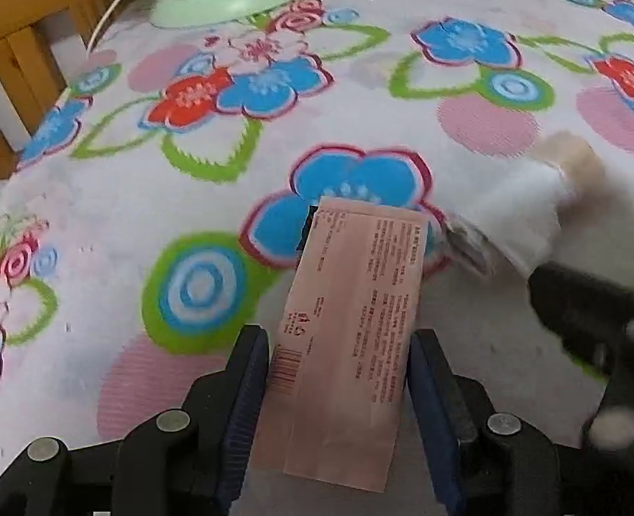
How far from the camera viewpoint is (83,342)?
160 millimetres

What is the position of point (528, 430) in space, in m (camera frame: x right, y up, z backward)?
(0.039, -0.033, -0.072)

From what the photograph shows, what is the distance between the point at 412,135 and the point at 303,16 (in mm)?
189

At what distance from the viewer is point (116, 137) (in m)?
0.247

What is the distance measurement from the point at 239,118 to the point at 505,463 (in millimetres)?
221

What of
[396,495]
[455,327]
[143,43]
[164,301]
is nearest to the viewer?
[396,495]

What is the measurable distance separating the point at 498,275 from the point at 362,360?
7.0 centimetres

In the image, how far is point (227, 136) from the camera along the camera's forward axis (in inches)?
9.05

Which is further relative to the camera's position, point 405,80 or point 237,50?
point 237,50

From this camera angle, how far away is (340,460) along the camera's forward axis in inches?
4.26

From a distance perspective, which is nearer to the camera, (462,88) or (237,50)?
(462,88)

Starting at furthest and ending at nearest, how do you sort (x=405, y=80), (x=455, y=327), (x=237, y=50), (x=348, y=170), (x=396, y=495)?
(x=237, y=50), (x=405, y=80), (x=348, y=170), (x=455, y=327), (x=396, y=495)

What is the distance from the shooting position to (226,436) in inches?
3.10

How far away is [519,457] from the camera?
6.6cm

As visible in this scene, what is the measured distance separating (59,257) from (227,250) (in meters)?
0.090

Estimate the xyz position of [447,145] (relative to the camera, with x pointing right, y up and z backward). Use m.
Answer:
(0.063, 0.054, -0.203)

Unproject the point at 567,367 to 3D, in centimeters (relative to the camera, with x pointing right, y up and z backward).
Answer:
(8.4, -3.9, -13.0)

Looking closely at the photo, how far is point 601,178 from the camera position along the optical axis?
0.572 feet

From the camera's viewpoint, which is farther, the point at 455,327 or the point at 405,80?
the point at 405,80

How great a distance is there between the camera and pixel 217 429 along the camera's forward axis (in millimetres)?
80

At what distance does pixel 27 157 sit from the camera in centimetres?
25.5

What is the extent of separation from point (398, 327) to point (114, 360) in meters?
0.107

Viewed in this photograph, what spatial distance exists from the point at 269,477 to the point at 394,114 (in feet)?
0.603
